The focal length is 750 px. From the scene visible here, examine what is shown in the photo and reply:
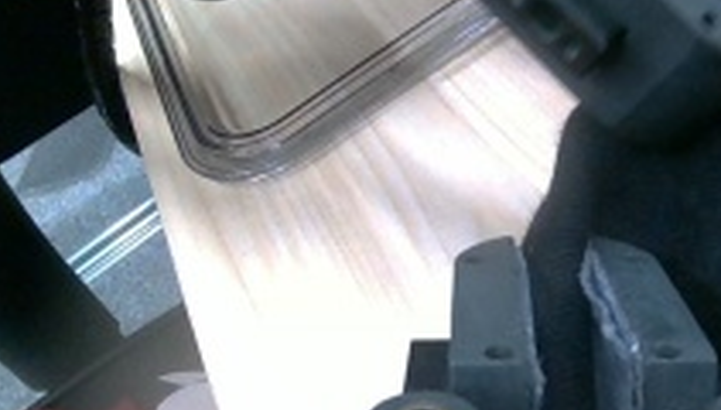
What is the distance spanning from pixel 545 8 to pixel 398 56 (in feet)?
0.372

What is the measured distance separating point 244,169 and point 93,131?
59.22 inches

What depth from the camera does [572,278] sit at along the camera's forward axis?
93mm

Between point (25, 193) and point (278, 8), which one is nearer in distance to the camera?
point (278, 8)

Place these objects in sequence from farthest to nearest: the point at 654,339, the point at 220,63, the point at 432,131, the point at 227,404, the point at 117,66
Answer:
the point at 117,66 → the point at 220,63 → the point at 432,131 → the point at 227,404 → the point at 654,339

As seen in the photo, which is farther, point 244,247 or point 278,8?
point 278,8

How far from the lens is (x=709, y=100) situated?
8.0 cm

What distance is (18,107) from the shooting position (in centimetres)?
136.9

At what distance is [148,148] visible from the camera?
0.240 metres

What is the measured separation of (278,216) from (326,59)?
0.184 feet

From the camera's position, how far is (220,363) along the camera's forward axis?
6.77 inches

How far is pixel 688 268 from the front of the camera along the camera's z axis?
0.083 m

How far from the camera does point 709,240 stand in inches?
3.39

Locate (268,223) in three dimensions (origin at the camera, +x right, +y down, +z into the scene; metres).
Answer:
(-0.022, 0.005, 0.194)

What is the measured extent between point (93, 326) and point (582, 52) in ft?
1.390

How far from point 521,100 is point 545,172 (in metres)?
0.024

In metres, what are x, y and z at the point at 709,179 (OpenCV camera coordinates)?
(0.046, -0.004, 0.092)

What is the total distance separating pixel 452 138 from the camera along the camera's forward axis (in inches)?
7.17

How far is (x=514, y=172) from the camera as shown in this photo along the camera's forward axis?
6.54 inches

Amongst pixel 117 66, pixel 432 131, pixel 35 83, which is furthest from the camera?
pixel 35 83

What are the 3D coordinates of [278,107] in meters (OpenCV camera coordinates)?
(-0.022, -0.027, 0.219)

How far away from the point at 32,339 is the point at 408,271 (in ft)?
1.116

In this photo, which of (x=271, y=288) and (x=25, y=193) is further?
(x=25, y=193)
